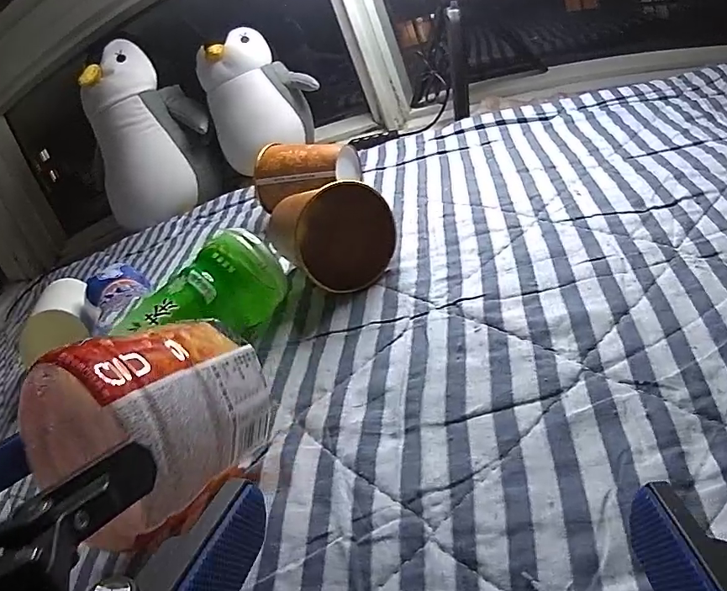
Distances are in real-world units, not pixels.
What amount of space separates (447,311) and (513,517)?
0.463 ft

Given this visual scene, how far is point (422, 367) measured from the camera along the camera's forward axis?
0.265m

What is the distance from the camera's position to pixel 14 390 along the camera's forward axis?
18.54 inches

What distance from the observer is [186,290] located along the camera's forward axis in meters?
0.324

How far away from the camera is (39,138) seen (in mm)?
802

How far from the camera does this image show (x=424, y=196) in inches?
17.18

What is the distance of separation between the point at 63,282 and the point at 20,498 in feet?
0.744

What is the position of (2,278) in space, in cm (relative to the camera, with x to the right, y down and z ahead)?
(-72.5, -5.2, 85.0)

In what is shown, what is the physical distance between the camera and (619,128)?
16.63 inches

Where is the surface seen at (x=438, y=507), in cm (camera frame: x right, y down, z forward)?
(2.8, 8.5, 19.4)

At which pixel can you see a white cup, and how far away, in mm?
[53, 320], 401 mm

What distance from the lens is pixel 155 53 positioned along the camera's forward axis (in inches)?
27.21

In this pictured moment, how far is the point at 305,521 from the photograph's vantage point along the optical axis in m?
0.211

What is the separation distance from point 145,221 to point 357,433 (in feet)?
1.841

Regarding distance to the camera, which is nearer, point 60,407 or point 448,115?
point 60,407

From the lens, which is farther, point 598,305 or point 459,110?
point 459,110

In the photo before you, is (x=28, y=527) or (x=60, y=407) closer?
(x=28, y=527)

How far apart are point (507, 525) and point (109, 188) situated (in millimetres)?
708
